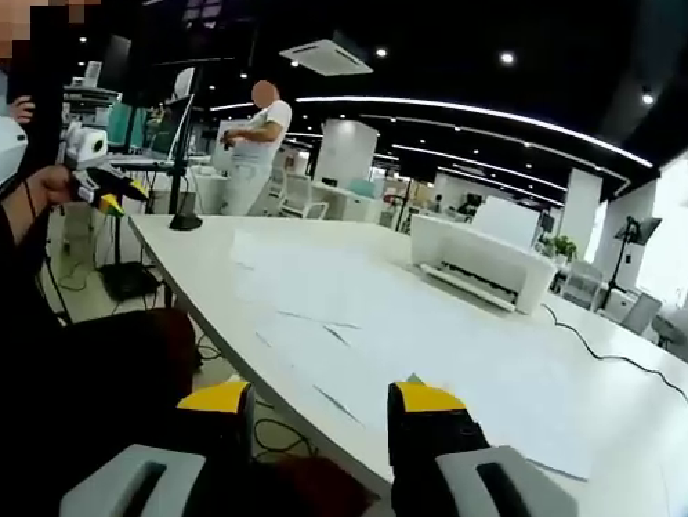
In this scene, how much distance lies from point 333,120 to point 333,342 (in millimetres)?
6151

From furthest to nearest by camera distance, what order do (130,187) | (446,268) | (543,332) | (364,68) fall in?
(364,68) → (446,268) → (543,332) → (130,187)

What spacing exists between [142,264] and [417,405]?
83.53 inches

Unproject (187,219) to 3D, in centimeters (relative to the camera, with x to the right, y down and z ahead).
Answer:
(-37.7, -9.5, 62.6)

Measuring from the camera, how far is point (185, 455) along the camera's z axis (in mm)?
54

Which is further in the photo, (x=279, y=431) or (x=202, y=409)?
(x=279, y=431)

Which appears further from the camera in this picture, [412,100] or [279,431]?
[412,100]

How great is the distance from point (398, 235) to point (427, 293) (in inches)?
27.99

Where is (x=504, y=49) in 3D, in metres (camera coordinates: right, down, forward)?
(1.766, -2.178, 2.123)

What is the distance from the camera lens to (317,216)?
12.425 feet

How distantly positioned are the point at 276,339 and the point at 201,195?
6.923 ft

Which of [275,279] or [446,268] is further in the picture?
[446,268]

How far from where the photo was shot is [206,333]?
1.017 feet

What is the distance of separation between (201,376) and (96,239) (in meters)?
1.43

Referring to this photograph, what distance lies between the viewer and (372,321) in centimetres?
42.4

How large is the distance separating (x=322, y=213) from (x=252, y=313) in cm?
351.1

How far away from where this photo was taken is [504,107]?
10.876 ft

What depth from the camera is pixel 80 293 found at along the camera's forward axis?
1247 millimetres

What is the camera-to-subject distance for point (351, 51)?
282.7cm

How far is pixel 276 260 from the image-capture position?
0.58m

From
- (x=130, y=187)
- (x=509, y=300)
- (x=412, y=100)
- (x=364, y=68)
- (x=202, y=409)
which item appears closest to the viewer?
(x=202, y=409)

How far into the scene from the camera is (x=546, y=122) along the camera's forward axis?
117.65 inches

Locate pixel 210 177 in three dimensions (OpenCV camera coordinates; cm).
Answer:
(-105.1, -64.4, 207.4)
